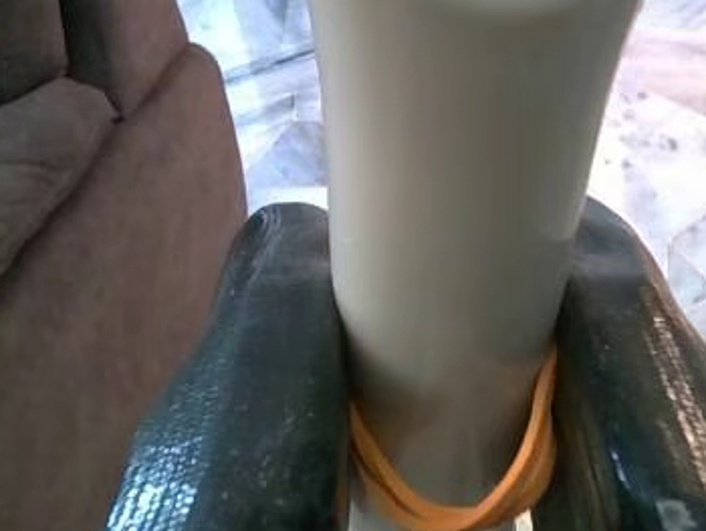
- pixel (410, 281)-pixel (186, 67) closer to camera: pixel (410, 281)
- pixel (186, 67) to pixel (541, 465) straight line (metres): 0.997
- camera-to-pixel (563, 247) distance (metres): 0.066
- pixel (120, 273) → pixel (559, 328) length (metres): 0.826
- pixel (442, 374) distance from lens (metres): 0.070
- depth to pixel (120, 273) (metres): 0.857
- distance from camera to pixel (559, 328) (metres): 0.073
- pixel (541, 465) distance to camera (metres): 0.073
